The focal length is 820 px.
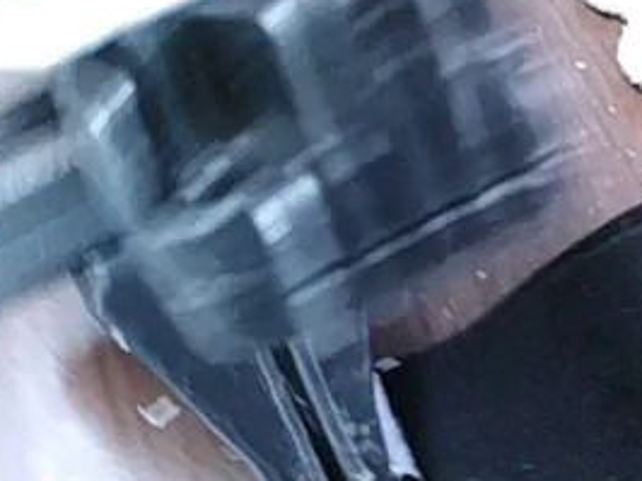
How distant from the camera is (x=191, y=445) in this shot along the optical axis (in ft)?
0.600

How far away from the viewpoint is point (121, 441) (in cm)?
18.5

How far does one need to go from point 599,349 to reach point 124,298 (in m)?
0.112

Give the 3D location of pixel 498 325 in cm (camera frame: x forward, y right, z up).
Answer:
(18.6, 4.1, -1.9)

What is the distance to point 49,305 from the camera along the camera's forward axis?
8.10 inches

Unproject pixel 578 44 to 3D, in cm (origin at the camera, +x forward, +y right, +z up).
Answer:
(23.8, 7.8, 6.1)

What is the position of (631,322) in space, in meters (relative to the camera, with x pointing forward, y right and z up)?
(0.181, 0.072, -0.018)

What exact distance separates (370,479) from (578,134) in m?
0.123

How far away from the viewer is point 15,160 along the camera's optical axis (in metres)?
0.118

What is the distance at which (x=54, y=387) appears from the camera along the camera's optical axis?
19.4 centimetres

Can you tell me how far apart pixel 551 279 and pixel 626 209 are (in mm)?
36

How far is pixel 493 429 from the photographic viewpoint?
17.2cm

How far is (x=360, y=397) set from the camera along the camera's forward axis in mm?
140

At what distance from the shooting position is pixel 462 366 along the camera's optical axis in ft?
0.596

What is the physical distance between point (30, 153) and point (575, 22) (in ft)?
0.601

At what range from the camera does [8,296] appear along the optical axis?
0.116 meters
